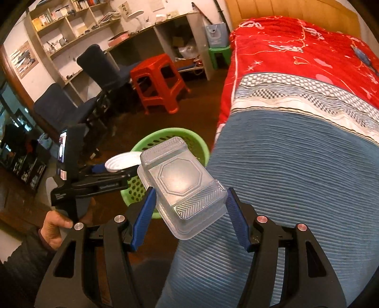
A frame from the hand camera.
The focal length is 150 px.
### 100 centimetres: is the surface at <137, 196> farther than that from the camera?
no

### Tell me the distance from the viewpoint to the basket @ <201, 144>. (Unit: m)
about 0.371 metres

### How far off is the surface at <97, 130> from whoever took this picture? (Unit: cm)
about 147.9 centimetres

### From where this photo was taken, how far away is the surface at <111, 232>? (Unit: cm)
about 5.9 centimetres

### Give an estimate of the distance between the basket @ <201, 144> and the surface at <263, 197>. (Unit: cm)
about 23.5 centimetres

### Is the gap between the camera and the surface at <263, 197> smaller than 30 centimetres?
yes

